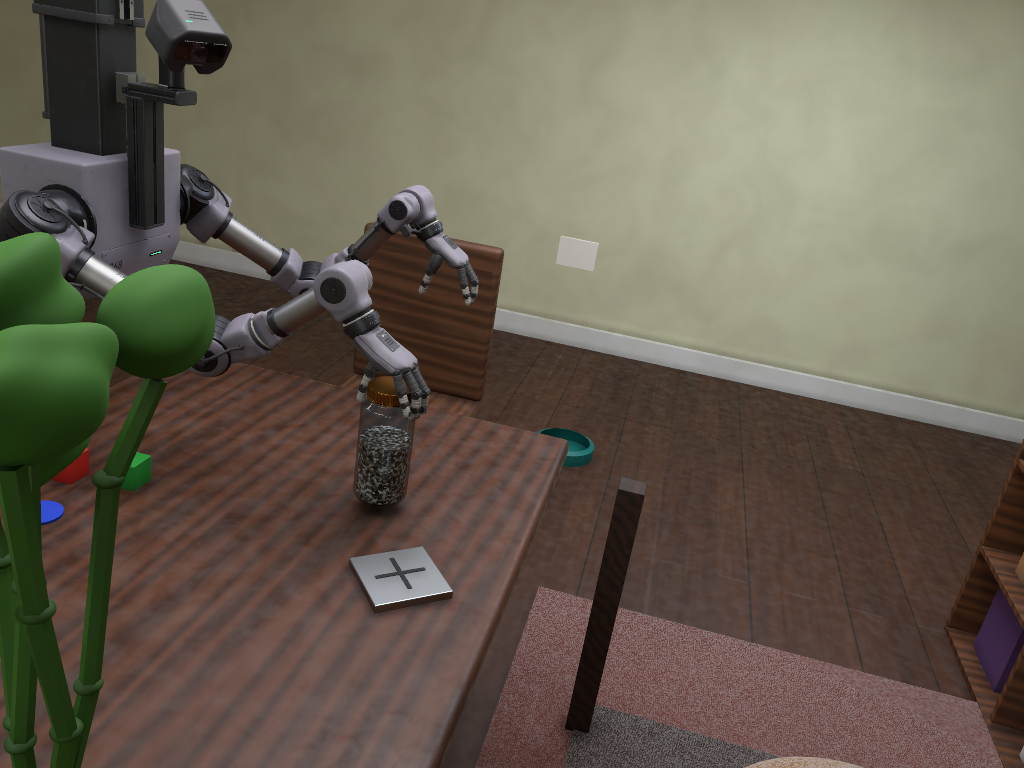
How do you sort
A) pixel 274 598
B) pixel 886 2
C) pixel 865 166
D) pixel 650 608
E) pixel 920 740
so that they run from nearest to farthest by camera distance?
pixel 274 598 → pixel 920 740 → pixel 650 608 → pixel 886 2 → pixel 865 166

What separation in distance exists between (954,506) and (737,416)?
1.051 metres

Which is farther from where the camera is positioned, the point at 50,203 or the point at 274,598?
the point at 50,203

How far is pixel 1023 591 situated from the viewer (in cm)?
240.7

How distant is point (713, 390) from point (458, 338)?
2.308 meters

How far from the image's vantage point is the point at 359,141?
4807mm

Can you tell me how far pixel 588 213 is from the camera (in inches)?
183.01

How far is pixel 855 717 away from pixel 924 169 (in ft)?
9.748

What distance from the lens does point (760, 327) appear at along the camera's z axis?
4645 millimetres

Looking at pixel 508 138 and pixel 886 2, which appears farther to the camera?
pixel 508 138

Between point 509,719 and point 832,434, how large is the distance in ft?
8.917

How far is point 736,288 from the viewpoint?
4603 mm

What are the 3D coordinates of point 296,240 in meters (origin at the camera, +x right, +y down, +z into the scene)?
(-1.314, -0.875, 5.108)

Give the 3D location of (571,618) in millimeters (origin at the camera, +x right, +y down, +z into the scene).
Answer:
(178, 701, 2506)

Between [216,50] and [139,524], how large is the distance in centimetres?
81.8

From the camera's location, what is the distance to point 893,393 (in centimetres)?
455.8

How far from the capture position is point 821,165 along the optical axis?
4.295 metres

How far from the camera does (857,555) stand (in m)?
3.134

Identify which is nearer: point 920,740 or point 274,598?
point 274,598

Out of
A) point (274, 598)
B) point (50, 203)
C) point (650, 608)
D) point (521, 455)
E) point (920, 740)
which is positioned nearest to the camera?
point (274, 598)

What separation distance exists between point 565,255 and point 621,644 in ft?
6.536

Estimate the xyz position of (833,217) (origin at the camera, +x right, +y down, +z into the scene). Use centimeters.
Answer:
(167.5, -86.8, 436.6)

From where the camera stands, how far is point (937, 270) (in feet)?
14.232
